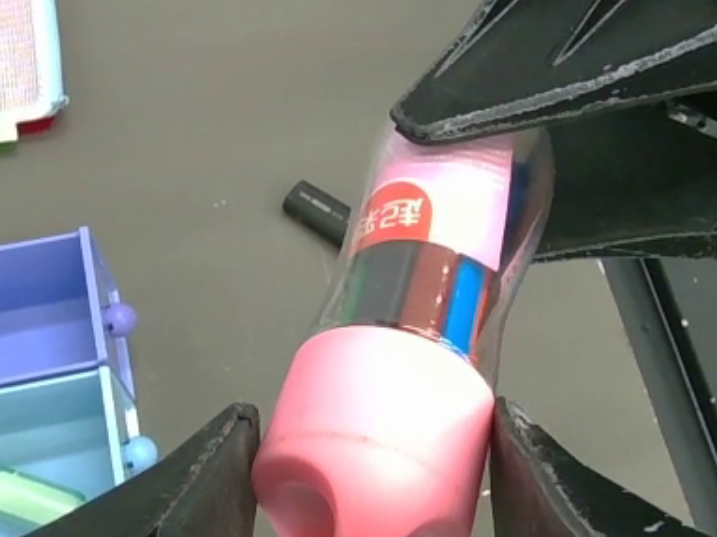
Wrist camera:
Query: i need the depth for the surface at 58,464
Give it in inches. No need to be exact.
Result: 16 in.
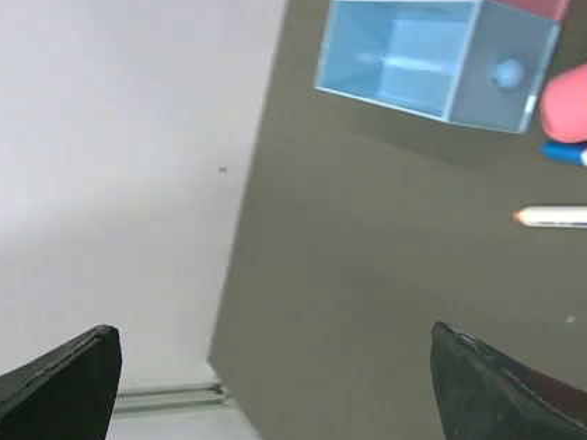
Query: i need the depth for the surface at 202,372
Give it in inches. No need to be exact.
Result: 32 in.
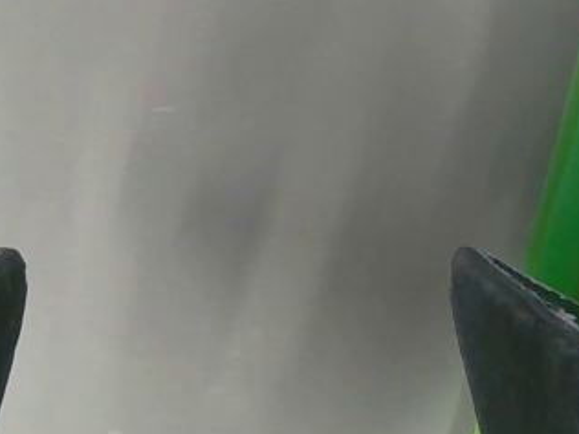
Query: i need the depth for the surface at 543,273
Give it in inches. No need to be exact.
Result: 6 in.
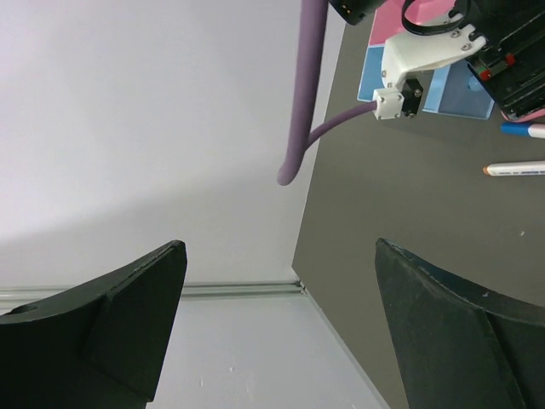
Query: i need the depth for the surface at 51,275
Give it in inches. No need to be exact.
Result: 26 in.
